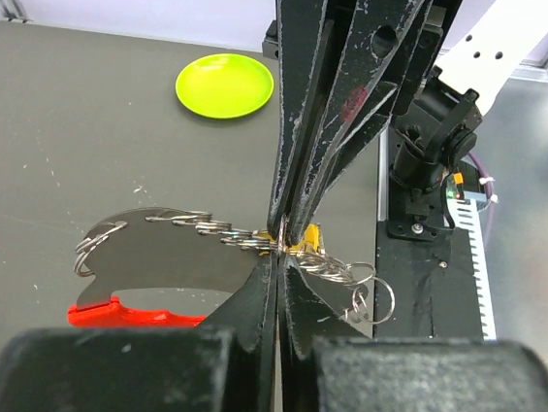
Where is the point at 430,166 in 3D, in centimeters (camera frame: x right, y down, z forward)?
(18.6, -4.7, 45.0)

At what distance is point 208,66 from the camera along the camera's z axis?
2.066 feet

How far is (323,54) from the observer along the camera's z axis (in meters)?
0.127

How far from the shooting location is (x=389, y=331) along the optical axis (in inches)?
15.64

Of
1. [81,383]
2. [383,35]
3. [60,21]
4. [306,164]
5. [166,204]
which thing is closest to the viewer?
[81,383]

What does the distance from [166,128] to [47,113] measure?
0.188m

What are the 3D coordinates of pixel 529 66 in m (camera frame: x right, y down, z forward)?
(0.448, -0.245, 0.662)

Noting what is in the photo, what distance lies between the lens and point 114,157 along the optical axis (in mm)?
527

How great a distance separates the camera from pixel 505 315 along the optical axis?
0.410m

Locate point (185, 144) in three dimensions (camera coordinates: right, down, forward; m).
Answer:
(-0.126, -0.088, 0.545)

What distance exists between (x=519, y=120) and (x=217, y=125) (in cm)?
46.9

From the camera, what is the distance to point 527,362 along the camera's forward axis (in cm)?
3.2

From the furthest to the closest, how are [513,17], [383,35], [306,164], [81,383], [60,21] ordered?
[60,21] → [513,17] → [306,164] → [383,35] → [81,383]

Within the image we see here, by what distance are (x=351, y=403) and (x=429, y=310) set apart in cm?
42.7

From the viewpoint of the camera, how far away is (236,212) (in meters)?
0.481

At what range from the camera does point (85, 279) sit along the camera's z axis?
0.425 metres

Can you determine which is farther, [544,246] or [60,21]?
[60,21]

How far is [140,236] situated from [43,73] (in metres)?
0.625

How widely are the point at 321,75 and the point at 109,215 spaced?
0.413 meters

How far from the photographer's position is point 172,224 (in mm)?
146

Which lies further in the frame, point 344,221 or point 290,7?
point 344,221

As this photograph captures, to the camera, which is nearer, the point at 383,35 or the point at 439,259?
the point at 383,35

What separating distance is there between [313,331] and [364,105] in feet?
0.343
